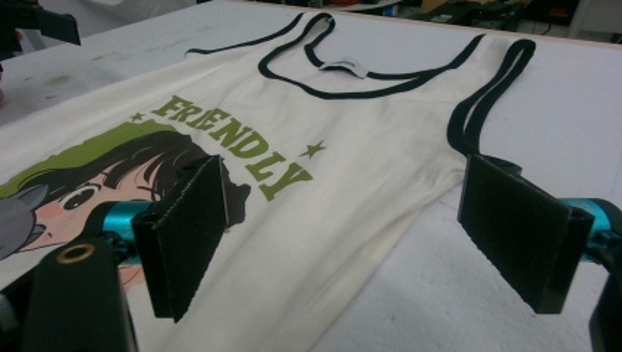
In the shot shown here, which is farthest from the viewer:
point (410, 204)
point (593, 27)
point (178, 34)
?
point (593, 27)

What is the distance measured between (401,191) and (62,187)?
213 millimetres

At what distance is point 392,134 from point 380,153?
24 millimetres

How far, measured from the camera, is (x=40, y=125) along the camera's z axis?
26.1 cm

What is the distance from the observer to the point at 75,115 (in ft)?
0.896

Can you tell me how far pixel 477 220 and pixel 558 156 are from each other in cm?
13.5

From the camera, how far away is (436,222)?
6.23 inches

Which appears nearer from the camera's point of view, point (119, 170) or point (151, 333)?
point (151, 333)

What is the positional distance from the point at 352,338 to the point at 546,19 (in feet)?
7.486

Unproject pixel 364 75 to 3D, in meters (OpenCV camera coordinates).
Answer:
(0.049, -0.091, 0.291)

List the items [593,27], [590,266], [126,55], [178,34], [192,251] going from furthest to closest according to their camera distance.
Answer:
1. [593,27]
2. [178,34]
3. [126,55]
4. [590,266]
5. [192,251]

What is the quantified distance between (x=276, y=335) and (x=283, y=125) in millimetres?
151

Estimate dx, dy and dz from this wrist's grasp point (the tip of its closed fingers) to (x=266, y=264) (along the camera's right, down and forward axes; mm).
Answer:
(-28, 33, 29)

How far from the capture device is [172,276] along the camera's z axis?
7.0cm

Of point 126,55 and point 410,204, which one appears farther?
point 126,55

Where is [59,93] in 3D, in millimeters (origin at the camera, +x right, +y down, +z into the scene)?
(-272, -89, 343)

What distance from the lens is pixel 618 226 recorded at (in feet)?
0.225

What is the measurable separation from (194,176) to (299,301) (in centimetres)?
6.9

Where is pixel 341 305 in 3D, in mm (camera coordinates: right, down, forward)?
(12, 53, 129)

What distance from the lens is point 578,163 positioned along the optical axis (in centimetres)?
17.7

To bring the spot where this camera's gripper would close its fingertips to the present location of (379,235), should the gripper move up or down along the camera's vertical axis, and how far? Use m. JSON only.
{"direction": "down", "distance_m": 0.021}

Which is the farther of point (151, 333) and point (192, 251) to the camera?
point (151, 333)

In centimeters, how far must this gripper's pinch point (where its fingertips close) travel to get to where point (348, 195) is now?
6.3

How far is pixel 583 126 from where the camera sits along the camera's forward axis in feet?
0.660

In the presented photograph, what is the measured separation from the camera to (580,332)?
4.37 inches

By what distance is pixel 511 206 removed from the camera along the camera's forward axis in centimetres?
7.9

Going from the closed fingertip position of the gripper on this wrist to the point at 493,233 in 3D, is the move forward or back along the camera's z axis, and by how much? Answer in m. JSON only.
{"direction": "back", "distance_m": 0.026}
